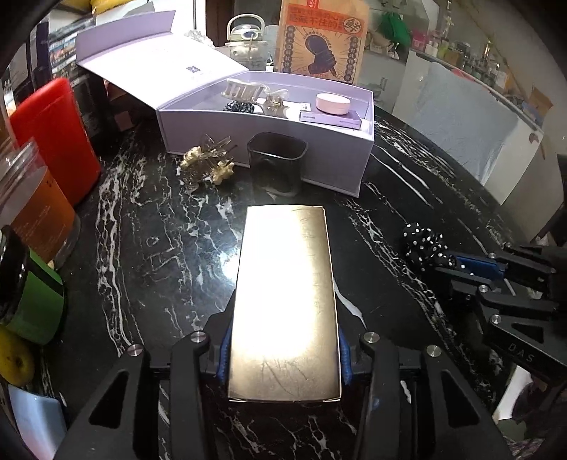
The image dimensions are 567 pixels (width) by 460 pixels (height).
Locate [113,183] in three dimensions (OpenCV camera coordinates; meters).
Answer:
(-0.200, -0.067, 0.193)

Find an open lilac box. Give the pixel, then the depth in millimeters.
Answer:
[215, 127], 179 millimeters

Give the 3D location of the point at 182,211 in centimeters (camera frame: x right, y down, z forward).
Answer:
(-8.5, -2.4, 17.0)

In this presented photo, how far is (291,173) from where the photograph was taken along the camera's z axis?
15.6cm

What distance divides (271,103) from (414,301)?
270 mm

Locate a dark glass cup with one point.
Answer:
(276, 163)

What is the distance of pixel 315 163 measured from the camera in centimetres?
17.9

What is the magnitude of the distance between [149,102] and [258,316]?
24.7 centimetres

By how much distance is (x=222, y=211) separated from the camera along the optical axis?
171mm

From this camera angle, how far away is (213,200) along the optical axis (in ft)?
0.586

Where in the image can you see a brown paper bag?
(319, 39)

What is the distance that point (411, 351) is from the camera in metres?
0.070

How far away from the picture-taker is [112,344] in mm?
99

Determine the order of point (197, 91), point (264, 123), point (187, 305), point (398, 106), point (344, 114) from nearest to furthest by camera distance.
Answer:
point (187, 305), point (264, 123), point (197, 91), point (344, 114), point (398, 106)

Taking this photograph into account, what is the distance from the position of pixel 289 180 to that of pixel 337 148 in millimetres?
48

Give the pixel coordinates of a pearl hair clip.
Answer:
(207,165)

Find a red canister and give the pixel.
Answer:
(57, 138)

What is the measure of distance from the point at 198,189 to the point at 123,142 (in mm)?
222

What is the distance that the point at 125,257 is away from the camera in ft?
0.457

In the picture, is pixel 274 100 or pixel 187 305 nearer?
pixel 187 305

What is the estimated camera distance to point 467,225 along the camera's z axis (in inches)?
7.22

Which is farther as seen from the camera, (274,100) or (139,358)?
(274,100)

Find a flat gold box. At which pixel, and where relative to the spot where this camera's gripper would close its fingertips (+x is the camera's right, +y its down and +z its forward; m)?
(285, 294), offset (0.002, -0.011, -0.038)
